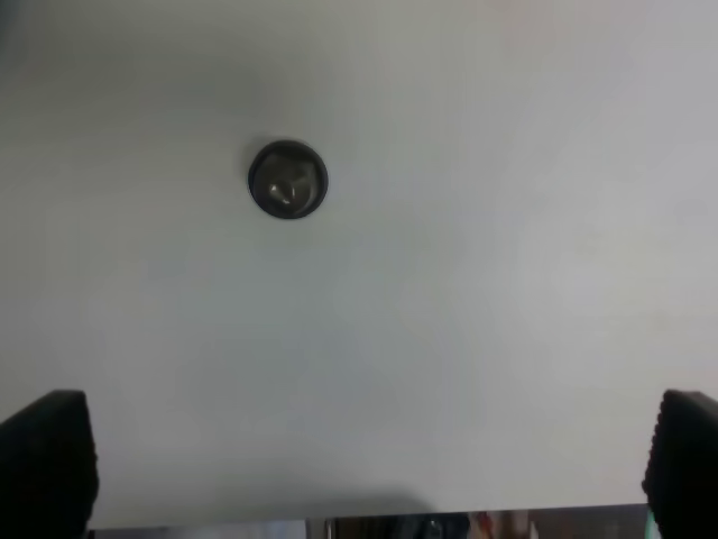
In three-dimensional space, how far apart are point (519,434) and point (129,496)? I need it in inches. Round it. Number only.
8
Find the depth of point (494,434). I need it in inches. Round it. Number only.
13
If I drew a straight line from point (506,71) to point (494,434), how long would it be? I need it in inches. Round it. Number only.
7
Compute the depth of point (438,245) in camera coordinates. I need it in inches. Round it. Number only.
12
Give me the range from the camera to point (129,496). I need it in inches. Round it. Number only.
13
